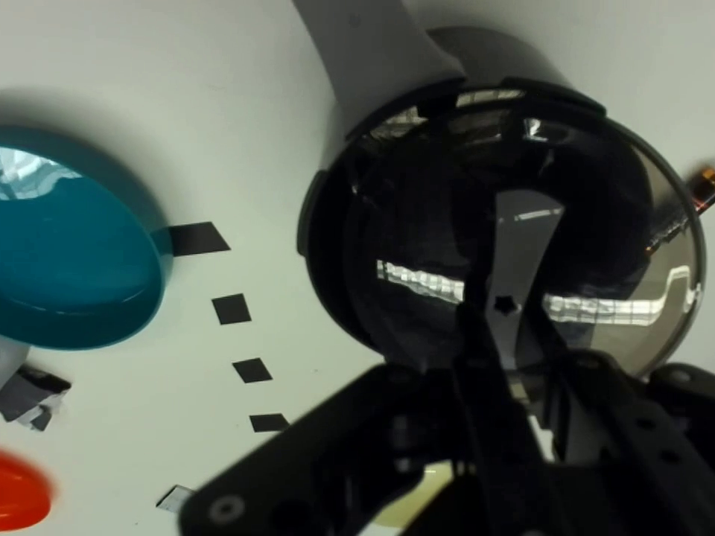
> i need the depth for the teal pan @ (37, 246)
[cm]
About 27.6 centimeters.
> how far the point at (509, 365) from the point at (51, 52)
[cm]
They're about 20.7 centimeters apart.
> What is the distance between the camera and the pot @ (506, 55)? [cm]
Close to 19.7 centimeters.
> Estimate the distance from the camera to the point at (509, 365). [cm]
Roughly 15.9 centimeters from the viewpoint.
